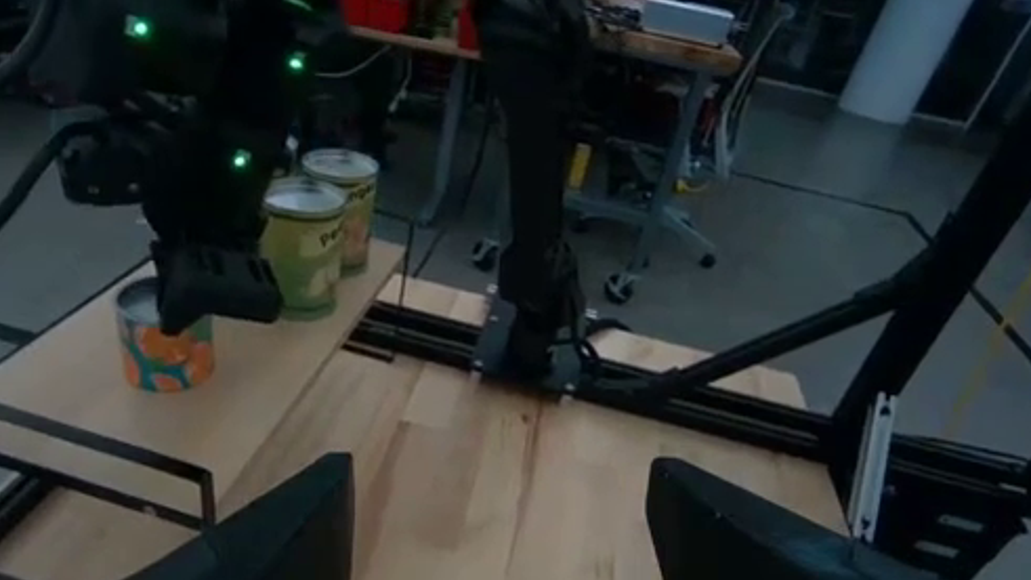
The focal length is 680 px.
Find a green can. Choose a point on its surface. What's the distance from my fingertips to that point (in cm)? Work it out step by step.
Where the fingertips would meet: pixel (516, 495), depth ≈ 11.0 cm
Green can: pixel (303, 202), depth ≈ 53.1 cm
Ahead = object depth − fingertip depth = 53.1 − 11.0 = 42.1 cm
Right of the fingertips ≈ -12.8 cm
Down from the fingertips ≈ -15.4 cm
Straight-line distance = √(ahead² + right² + down²) = √(42.1² + (-12.8)² + (-15.4)²) = 46.6 cm
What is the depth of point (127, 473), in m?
0.41
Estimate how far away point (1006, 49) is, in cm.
527.5
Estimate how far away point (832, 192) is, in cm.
441.6
